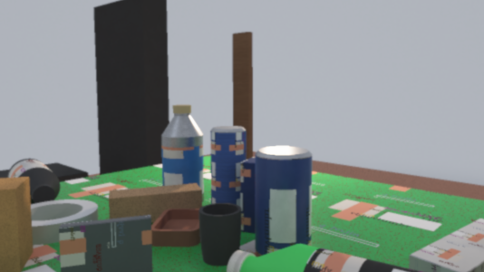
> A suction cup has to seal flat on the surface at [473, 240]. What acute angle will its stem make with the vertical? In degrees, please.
0
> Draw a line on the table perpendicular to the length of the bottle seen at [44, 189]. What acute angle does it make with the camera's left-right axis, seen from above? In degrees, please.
35
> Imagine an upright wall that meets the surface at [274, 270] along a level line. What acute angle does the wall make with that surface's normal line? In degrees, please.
54
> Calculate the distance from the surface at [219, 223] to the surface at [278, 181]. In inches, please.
3.0
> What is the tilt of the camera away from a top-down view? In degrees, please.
83
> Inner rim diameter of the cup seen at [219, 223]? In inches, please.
1.6
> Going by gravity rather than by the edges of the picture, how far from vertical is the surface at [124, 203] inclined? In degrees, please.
0
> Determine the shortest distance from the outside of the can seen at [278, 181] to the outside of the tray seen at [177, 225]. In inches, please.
2.9
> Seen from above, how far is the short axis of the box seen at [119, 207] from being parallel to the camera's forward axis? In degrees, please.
17
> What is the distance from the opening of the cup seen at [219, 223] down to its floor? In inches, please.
1.9
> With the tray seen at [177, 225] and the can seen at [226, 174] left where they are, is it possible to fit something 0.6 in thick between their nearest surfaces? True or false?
True.
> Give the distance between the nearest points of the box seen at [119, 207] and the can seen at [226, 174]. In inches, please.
0.6
